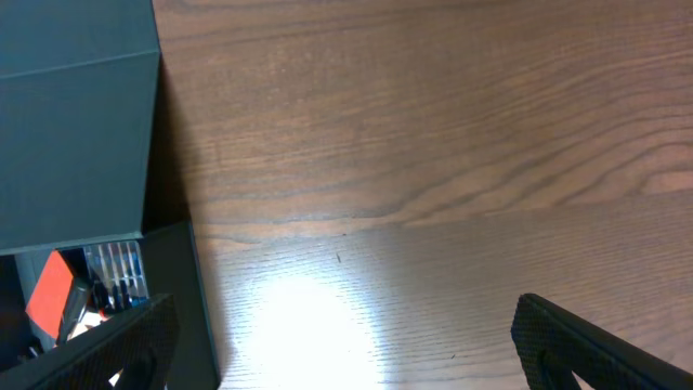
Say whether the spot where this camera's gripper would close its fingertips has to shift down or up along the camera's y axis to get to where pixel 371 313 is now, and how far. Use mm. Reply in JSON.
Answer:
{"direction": "down", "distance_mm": 86}

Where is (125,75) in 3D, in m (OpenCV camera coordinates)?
(-0.206, -0.112, 0.329)

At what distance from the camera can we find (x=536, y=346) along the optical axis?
8.4 cm

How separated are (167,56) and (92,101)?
0.260 ft

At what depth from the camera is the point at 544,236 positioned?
0.335 meters

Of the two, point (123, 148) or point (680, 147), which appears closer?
point (123, 148)

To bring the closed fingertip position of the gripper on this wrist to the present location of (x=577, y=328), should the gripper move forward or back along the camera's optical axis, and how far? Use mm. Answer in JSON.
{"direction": "back", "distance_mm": 21}

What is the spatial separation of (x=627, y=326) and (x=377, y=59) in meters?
0.355

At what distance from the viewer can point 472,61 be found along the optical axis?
0.322 metres

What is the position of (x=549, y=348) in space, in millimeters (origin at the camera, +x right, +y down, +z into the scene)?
(47, 35, 79)

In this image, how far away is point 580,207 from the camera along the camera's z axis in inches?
13.01

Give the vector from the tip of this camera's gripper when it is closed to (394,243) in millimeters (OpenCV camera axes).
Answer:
(50, 14, 250)

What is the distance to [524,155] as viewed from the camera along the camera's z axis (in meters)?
0.328

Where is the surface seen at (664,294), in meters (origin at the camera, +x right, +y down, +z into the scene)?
(0.309, 0.097, 0.335)

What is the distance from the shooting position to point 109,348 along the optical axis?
0.068 metres

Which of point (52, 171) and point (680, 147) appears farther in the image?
point (680, 147)

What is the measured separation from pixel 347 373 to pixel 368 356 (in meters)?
0.029

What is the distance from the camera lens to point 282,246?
35.1cm

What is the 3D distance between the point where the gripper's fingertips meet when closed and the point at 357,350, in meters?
0.293

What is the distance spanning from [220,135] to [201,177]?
0.148ft

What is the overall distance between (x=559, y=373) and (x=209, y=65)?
13.86 inches

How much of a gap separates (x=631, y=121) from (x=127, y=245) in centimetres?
49.2

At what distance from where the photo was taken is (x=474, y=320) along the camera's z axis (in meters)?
0.348

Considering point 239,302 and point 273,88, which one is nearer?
point 273,88

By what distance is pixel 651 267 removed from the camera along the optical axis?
0.333 meters
